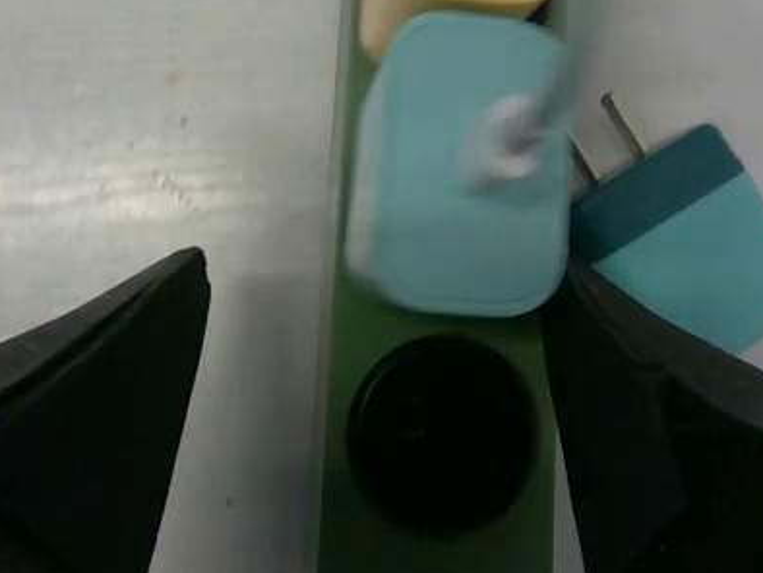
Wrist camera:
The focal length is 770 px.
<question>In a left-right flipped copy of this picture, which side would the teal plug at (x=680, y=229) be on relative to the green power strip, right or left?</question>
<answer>left</answer>
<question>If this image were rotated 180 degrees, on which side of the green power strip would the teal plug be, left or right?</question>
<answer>left</answer>
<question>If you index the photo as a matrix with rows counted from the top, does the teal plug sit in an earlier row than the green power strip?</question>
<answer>yes</answer>
